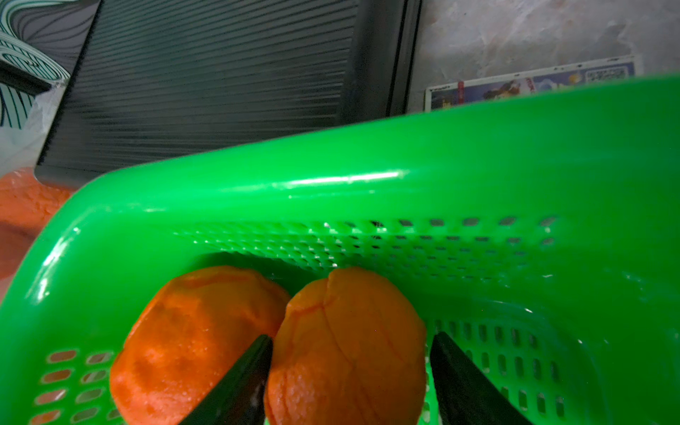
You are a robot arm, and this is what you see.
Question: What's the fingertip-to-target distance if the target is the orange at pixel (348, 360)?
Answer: 2.3 centimetres

